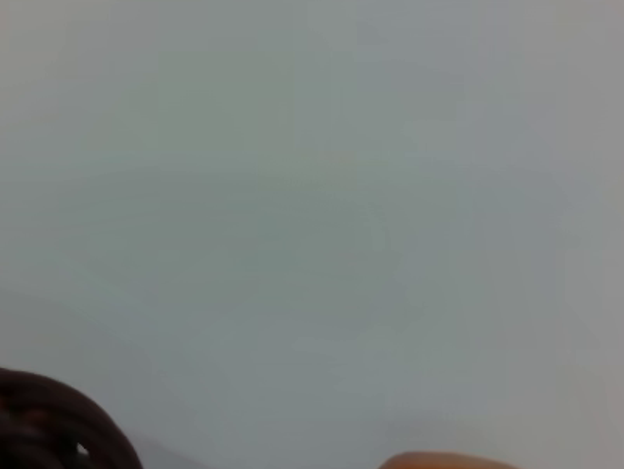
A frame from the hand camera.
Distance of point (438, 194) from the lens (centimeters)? 31.6 centimeters
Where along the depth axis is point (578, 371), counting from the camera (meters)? 0.257 meters
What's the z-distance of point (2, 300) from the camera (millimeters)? 317 millimeters
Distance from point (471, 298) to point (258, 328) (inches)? 2.5 inches
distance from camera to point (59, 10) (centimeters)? 45.7 centimeters
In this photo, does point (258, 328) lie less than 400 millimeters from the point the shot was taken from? Yes
